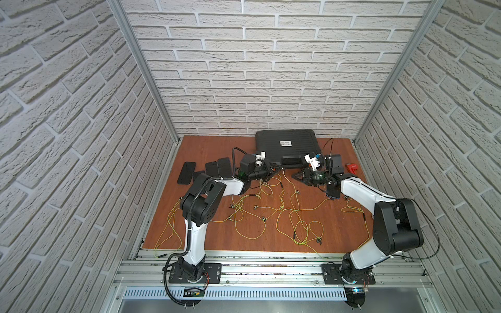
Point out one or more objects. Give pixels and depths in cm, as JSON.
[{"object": "yellow-green earphone cables tangle", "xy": [279, 199], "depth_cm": 96.8}, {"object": "black smartphone blue edge", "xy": [334, 188], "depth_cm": 71.0}, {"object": "black plastic tool case", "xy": [283, 147], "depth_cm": 110.5}, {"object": "aluminium rail frame", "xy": [256, 267], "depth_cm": 78.7}, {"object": "red pipe wrench", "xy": [352, 167], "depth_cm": 109.0}]
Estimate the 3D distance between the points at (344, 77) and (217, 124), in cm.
75.3
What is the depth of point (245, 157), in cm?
79.3
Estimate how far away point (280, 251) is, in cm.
81.3
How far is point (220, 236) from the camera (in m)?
0.853
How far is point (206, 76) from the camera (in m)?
0.945
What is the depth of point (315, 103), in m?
1.068
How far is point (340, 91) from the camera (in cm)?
101.1
